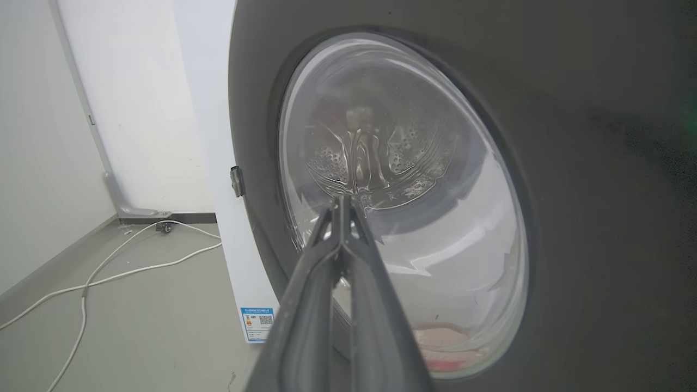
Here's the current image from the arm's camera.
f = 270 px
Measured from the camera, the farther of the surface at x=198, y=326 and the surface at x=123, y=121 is the surface at x=123, y=121.
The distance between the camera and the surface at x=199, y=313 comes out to 30 inches.
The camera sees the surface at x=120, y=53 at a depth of 34 inches.
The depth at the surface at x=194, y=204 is 45 inches.
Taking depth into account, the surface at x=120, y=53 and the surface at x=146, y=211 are 24 inches apart.
